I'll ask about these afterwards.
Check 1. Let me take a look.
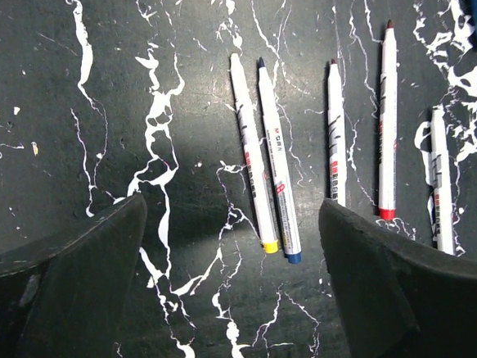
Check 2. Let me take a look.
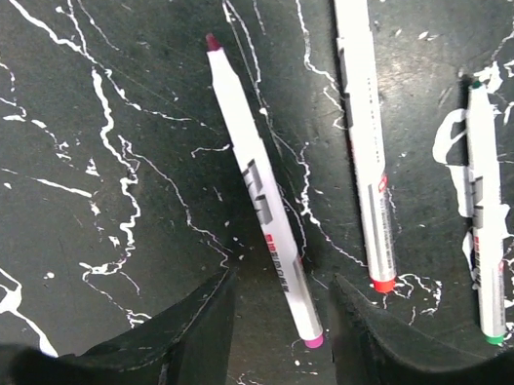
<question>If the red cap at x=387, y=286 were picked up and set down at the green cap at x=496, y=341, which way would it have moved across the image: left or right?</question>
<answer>right</answer>
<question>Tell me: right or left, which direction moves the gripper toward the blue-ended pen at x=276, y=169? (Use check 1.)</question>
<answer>right</answer>
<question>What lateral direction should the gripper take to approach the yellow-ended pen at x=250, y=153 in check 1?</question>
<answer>right</answer>
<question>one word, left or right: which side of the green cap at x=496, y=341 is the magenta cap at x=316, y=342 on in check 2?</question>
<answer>left</answer>
